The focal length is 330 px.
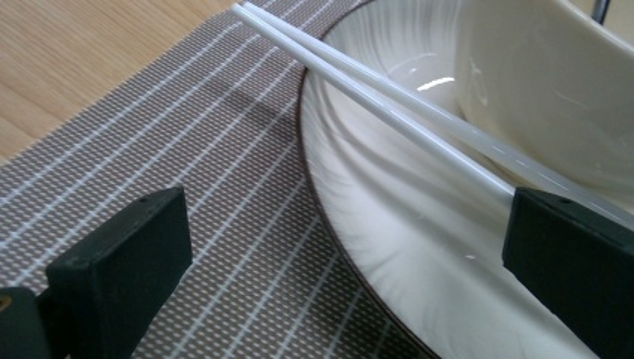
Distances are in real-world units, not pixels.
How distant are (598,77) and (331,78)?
75 millimetres

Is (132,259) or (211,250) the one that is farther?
(211,250)

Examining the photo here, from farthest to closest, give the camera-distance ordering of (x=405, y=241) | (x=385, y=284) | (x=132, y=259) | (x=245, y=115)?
(x=245, y=115)
(x=405, y=241)
(x=385, y=284)
(x=132, y=259)

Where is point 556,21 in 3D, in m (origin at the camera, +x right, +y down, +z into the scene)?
(0.057, -0.037, 0.076)

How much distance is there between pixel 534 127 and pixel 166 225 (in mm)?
104

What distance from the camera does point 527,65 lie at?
0.288ft

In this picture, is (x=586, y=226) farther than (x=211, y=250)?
No

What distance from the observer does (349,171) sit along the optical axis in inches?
4.69

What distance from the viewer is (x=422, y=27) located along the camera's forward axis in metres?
0.159

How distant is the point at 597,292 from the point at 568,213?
1.7 centimetres

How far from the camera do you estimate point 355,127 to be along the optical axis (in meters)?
0.131

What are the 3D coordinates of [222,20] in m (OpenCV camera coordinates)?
(-0.050, -0.084, 0.170)

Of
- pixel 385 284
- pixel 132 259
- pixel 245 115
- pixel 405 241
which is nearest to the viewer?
pixel 132 259

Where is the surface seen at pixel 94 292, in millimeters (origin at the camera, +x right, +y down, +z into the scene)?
(-37, 19, 54)

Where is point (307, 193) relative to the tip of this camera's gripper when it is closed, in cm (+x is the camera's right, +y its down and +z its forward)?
(-1.2, -0.1, 1.3)

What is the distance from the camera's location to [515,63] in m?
0.091

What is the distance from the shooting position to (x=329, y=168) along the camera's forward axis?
0.363ft

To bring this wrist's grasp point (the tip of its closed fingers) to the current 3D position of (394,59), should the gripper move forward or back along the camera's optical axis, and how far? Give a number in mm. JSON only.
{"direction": "forward", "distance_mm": 42}

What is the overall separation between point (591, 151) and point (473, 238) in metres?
0.046

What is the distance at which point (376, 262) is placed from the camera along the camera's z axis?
0.099m

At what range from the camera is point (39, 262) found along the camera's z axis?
0.324 ft

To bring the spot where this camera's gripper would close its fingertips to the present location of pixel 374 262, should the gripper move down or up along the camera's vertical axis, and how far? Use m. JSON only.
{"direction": "down", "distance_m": 0.019}

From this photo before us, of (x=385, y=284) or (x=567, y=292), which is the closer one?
(x=567, y=292)

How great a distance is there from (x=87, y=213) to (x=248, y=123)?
0.067 metres

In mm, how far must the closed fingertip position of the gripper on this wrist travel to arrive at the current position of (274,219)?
26

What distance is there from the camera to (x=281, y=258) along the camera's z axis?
11.1 centimetres

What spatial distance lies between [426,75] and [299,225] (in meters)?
0.099
